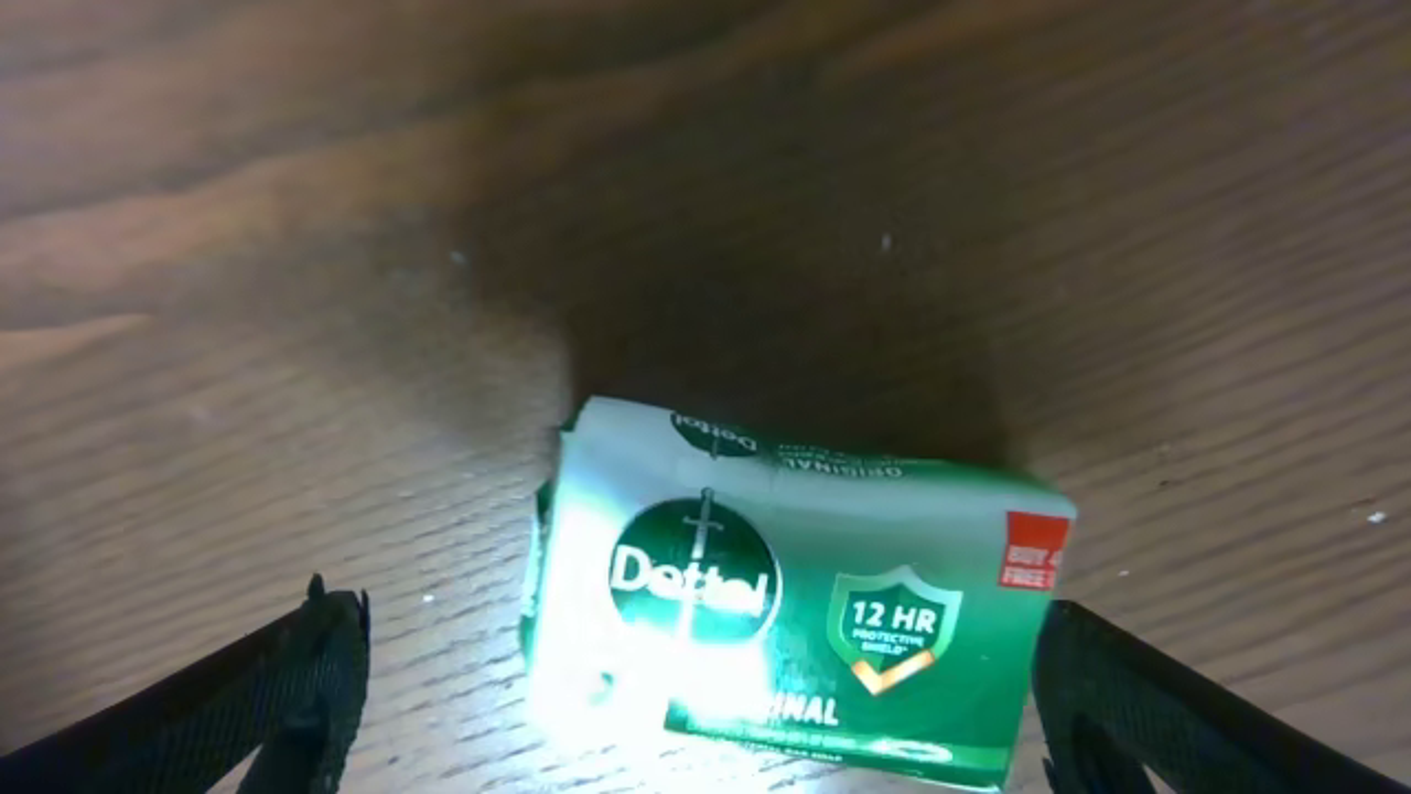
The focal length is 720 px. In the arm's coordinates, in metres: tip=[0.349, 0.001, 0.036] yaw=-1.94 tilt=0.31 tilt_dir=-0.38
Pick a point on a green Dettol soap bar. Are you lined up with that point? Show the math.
Green Dettol soap bar: pixel (785, 592)
Going straight down, the gripper lands at: (697, 600)
Offset right in the image ~ 0.014 m
Offset up in the image ~ 0.002 m
Image right, in the arm's axes = (cos(yaw), sin(yaw)) = (cos(-1.94), sin(-1.94)) = (-0.361, -0.933)
Image up, in the arm's axes = (-sin(yaw), cos(yaw)) = (0.933, -0.361)
Move = offset right * image right + offset up * image up = 0.014 * (-0.361, -0.933) + 0.002 * (0.933, -0.361) = (-0.003, -0.014) m
Target = tip + move = (0.349, 0.001) + (-0.003, -0.014) = (0.346, -0.013) m
Length of the move = sqrt((-0.003)**2 + (-0.014)**2) = 0.014 m
Lined up (within 0.02 m)? 0.014 < 0.02, so yes
